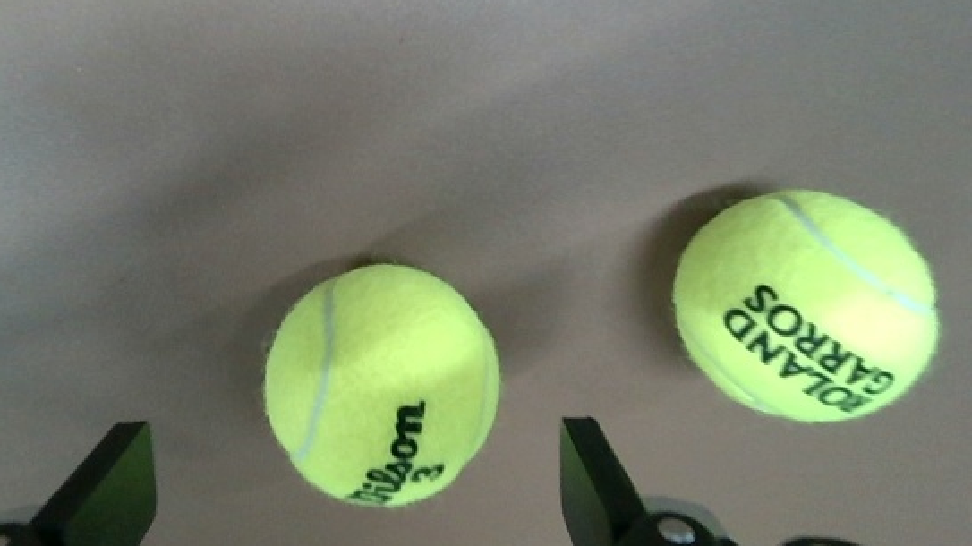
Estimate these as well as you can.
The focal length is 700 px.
What distance is the yellow-green tennis ball @ [382, 375] from the robot's fingertips? Roughly is fine. Tell me briefly. approx 17 millimetres
